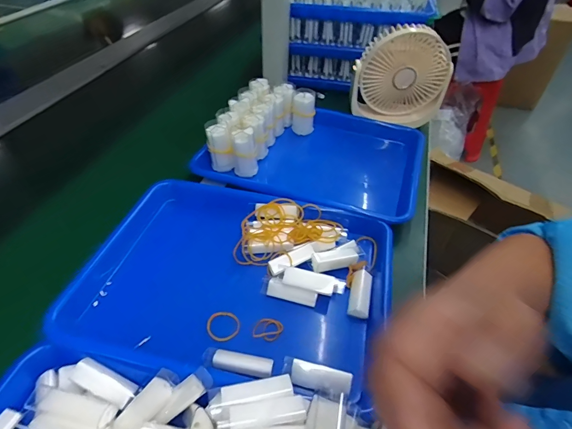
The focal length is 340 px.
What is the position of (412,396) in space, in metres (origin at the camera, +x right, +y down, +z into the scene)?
(0.039, 0.057, 0.107)

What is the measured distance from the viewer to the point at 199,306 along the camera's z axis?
390mm

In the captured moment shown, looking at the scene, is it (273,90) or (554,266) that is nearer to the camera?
(554,266)

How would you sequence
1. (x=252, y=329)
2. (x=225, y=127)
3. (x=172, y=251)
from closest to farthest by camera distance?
(x=252, y=329)
(x=172, y=251)
(x=225, y=127)

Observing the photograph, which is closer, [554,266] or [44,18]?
[554,266]

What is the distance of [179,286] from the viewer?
0.413 meters

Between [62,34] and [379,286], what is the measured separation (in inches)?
91.54

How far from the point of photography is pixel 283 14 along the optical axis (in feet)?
1.914

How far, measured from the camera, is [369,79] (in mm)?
577

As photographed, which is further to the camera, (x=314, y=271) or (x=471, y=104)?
(x=471, y=104)

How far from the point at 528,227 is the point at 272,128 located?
0.381 metres

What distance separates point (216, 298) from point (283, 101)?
0.354 metres

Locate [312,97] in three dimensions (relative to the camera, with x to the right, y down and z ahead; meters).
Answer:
(0.044, -0.193, 0.568)

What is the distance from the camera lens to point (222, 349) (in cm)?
33.6

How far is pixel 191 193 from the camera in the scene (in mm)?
477

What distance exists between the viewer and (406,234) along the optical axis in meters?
0.476

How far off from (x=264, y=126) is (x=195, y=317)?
11.72 inches

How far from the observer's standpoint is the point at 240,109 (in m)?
0.531

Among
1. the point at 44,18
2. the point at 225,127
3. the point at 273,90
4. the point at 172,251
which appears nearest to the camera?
the point at 172,251

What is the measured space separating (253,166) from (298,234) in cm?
15.2

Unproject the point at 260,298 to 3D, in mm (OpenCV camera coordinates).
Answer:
(-28, 95, 386)

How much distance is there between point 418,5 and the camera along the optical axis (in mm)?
601

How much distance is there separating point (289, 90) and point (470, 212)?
0.542 m
